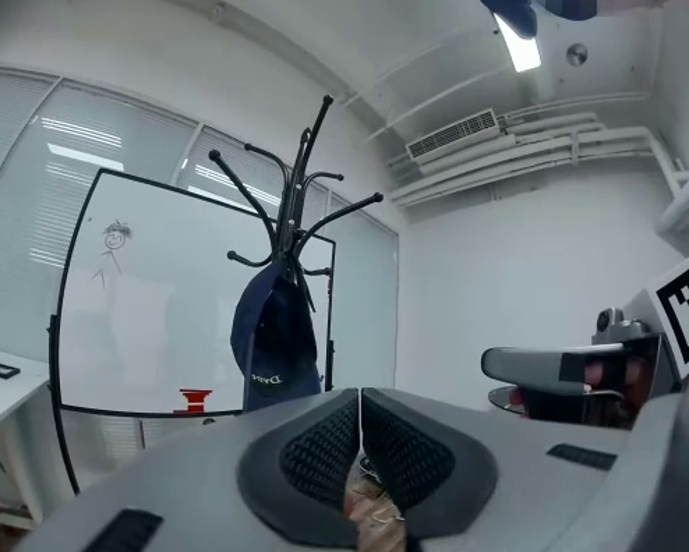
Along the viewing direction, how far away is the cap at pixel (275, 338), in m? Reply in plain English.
Relative to the camera, the cap at pixel (275, 338) sits at a depth of 0.372 meters.
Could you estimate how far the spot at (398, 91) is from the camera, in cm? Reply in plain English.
Measured from the camera, the spot at (398, 91) is 173.9 centimeters away.
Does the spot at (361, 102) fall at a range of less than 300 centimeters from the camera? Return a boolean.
True
